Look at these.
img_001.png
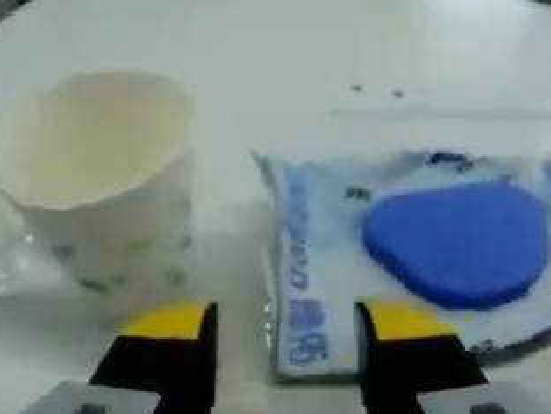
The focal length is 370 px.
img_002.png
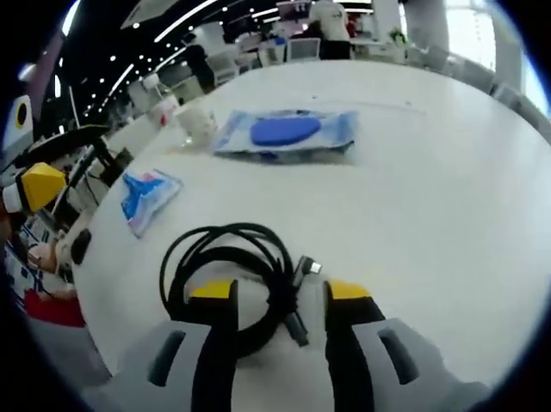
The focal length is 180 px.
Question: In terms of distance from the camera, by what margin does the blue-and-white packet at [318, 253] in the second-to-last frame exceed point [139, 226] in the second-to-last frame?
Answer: Looks like 62 mm.

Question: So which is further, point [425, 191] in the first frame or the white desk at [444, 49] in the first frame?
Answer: The white desk at [444, 49] in the first frame, by depth.

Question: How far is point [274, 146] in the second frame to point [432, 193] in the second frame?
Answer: 198 mm or so.

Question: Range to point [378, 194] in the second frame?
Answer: I'd estimate 154 mm.

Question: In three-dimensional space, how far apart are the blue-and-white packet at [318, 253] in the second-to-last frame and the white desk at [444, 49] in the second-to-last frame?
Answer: It comes to 336 mm.

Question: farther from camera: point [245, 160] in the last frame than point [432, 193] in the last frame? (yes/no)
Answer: Yes.

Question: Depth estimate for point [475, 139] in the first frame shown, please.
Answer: It's about 245 mm away.

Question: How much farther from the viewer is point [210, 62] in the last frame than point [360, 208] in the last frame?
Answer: Estimated 1885 mm.

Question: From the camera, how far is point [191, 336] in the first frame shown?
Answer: Approximately 91 mm.

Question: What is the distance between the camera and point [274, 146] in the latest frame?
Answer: It's 231 mm away.

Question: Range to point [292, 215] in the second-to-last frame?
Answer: Somewhere near 160 mm.

